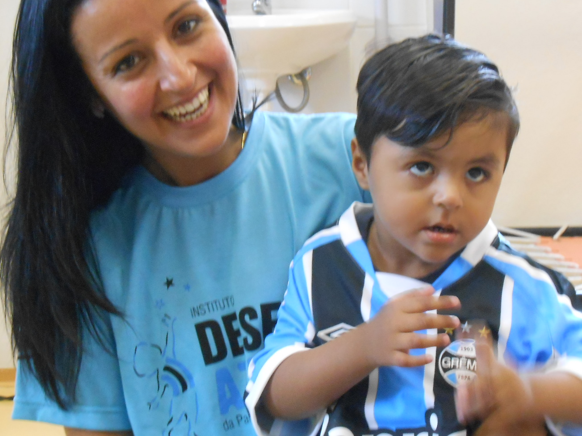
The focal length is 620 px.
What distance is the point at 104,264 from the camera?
86cm

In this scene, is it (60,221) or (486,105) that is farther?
(60,221)

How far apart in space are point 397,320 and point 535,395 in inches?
6.1

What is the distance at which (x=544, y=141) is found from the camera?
2061 mm

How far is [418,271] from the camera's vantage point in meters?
0.77

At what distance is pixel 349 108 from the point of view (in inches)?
88.2

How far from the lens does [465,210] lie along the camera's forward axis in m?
0.70

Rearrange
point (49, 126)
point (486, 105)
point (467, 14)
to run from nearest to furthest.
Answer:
point (486, 105) → point (49, 126) → point (467, 14)

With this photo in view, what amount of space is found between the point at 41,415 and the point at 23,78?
17.9 inches

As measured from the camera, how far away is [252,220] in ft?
2.87

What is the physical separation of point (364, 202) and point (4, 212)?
1.81ft

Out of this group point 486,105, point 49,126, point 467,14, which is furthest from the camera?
point 467,14

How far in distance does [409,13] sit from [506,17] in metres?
0.31

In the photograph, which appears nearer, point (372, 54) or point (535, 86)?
point (372, 54)

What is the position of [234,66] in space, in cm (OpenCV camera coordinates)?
(-7, -20, 83)

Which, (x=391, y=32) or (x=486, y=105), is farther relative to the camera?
(x=391, y=32)

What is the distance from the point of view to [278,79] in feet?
7.04

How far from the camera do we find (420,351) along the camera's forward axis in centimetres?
74

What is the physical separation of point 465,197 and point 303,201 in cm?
27

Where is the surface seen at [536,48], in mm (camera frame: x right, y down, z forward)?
(792, -546, 2018)

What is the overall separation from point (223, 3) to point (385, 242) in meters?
1.44

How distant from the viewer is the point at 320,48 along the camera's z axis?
1.92m

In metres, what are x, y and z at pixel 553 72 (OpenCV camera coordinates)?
(0.85, -0.47, 2.03)
